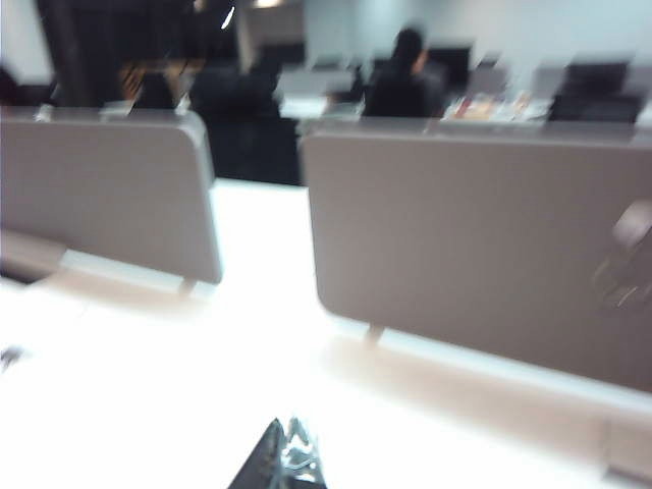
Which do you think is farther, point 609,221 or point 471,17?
point 471,17

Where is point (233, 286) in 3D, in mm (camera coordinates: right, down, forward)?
(-193, 86, 914)

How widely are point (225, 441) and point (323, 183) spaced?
35.3 cm

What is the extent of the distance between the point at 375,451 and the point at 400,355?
0.617 ft

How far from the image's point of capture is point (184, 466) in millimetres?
513

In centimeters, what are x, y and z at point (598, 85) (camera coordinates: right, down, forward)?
(136.8, -81.1, 238.7)

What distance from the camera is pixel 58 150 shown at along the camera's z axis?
0.888 meters

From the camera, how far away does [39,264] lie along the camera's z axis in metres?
1.014

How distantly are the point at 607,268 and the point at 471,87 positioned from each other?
12.117 feet

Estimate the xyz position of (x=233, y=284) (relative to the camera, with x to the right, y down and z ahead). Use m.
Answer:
(-0.196, 0.083, 0.923)

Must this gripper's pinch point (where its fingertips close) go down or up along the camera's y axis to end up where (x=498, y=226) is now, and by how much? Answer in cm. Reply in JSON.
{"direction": "up", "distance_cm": 5.7}

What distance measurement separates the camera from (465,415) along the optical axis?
56.8cm

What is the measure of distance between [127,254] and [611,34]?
3738mm

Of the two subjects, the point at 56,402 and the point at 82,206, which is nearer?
the point at 56,402

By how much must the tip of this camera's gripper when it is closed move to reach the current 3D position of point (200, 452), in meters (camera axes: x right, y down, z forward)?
(-0.141, 0.202, 0.435)

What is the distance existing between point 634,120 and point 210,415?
8.137 ft

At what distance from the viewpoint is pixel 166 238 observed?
2.805 feet

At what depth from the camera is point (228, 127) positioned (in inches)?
73.03

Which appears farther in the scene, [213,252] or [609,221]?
[213,252]

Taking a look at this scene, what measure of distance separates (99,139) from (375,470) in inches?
27.75

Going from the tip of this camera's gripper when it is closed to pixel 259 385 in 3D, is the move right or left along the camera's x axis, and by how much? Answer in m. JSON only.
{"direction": "left", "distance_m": 0.090}

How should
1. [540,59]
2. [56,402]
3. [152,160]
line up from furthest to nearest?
[540,59], [152,160], [56,402]

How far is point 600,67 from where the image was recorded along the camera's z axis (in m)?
2.358

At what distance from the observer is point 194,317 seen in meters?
0.813

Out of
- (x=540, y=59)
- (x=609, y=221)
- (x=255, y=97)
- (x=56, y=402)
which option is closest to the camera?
(x=609, y=221)

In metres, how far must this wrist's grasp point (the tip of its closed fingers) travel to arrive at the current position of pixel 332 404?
0.528

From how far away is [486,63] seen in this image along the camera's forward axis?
3789mm
